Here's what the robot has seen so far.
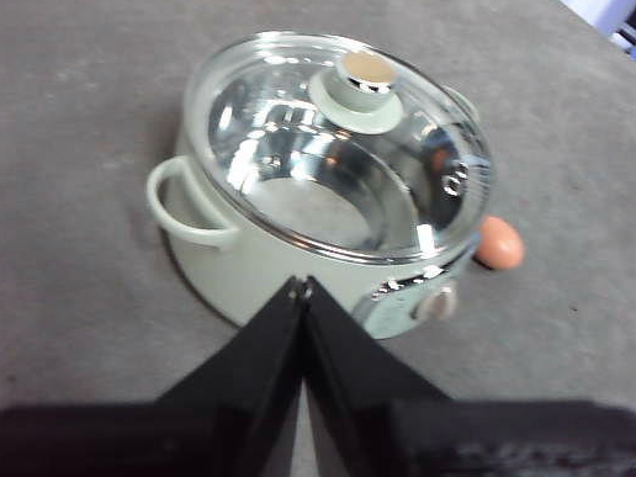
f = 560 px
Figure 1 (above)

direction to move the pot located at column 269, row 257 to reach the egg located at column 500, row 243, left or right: right
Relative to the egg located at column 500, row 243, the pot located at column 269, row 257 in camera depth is closer.
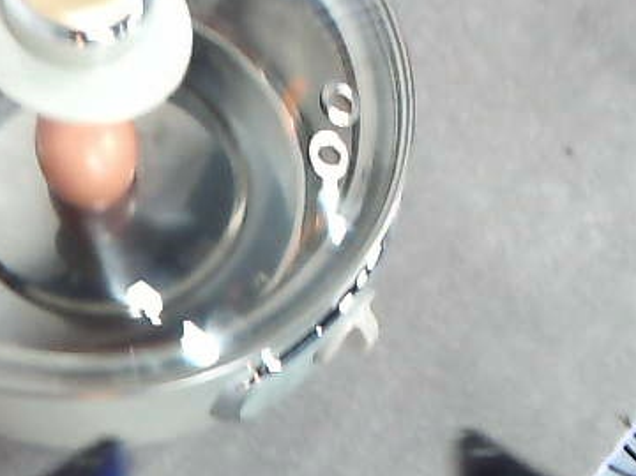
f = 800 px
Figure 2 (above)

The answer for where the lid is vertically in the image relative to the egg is up.
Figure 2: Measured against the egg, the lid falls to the right in the image.
